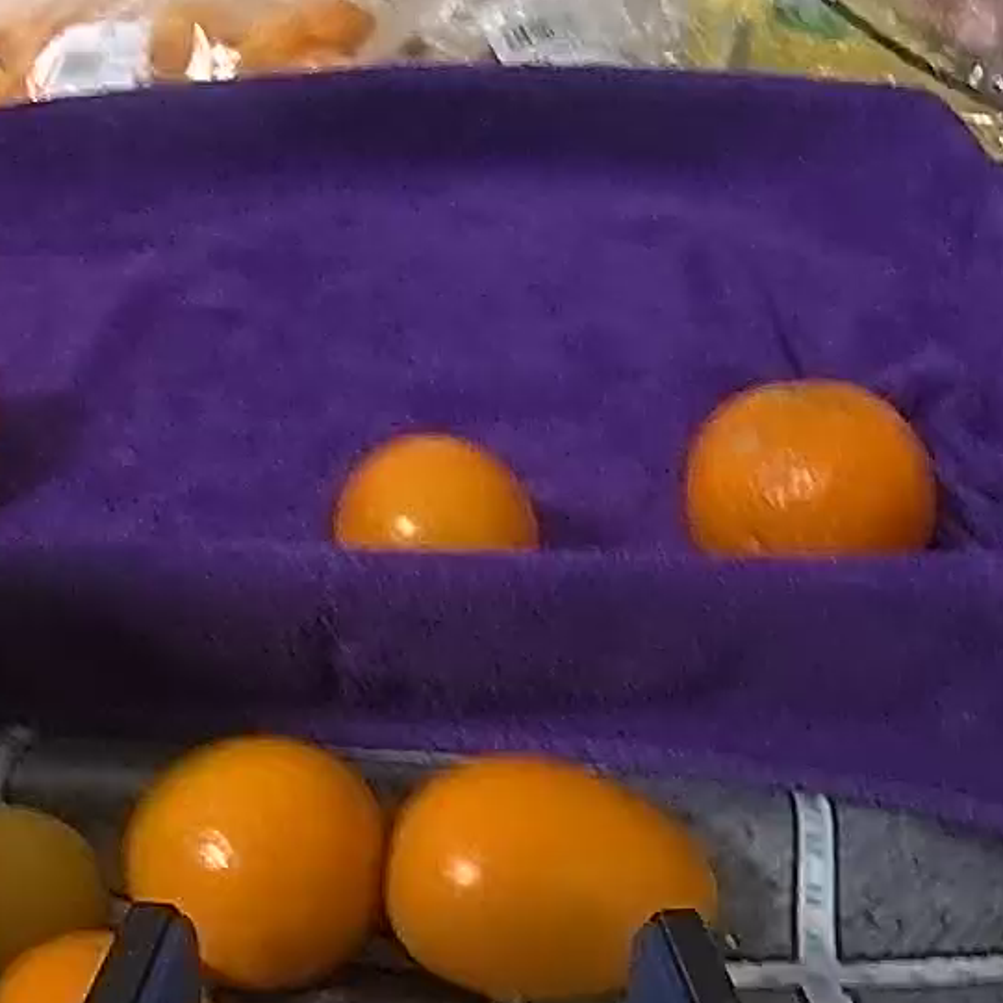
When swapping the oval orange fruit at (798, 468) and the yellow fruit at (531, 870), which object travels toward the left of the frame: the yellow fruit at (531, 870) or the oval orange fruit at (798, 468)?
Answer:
The oval orange fruit
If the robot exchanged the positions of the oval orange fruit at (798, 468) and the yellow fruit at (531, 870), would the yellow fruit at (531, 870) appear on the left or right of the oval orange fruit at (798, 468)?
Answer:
Right
